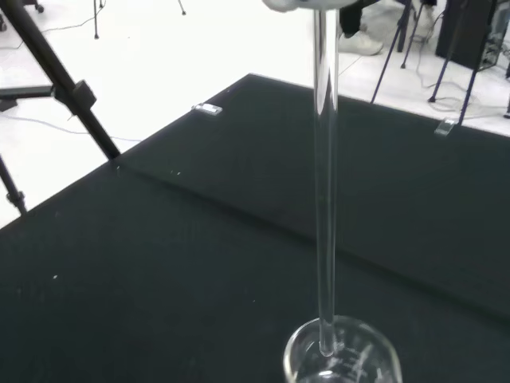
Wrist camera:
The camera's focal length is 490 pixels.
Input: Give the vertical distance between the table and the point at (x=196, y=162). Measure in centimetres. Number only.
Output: 0.0
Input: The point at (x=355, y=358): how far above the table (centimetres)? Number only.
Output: 6.4
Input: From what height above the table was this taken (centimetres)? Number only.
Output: 35.3
